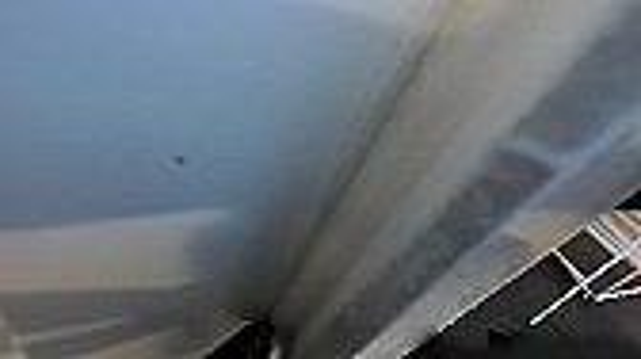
distance camera the spot at pixel column 631, row 295
Use meters. Estimated at 1.86 m.
